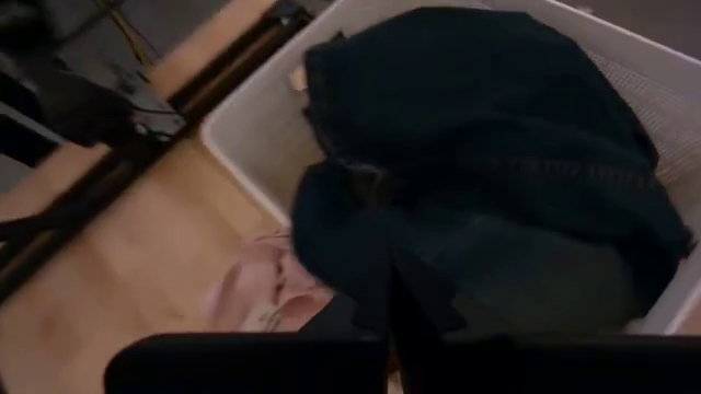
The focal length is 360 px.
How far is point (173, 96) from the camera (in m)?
0.63
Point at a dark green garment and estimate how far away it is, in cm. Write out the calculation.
Location: (468, 108)
Edge pixels: (327, 154), (657, 182)
Size in pixels = √((657 - 327)² + (182 - 154)²) = 331 px
Physical size ≈ 25.4 cm
Distance from the camera = focal length · physical size / size in pixels = 360 · 25.4 / 331 = 27.6 cm
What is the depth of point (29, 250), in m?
0.56
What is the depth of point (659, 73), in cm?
28.1
